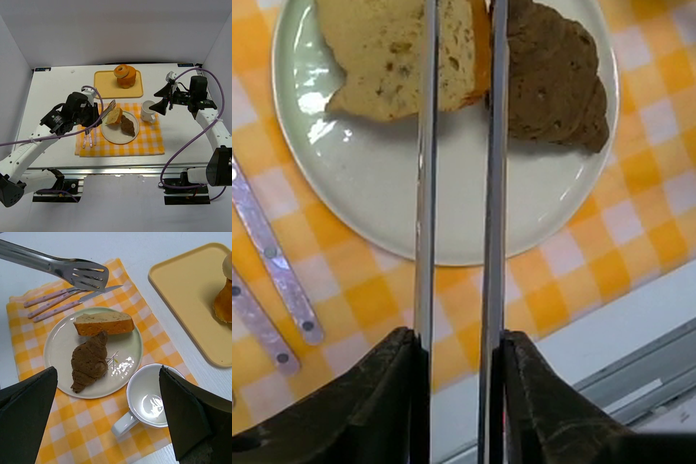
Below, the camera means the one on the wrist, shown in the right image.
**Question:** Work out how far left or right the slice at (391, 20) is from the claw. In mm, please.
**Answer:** Close to 40 mm to the left.

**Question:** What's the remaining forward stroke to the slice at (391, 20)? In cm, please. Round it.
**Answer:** Still 19 cm.

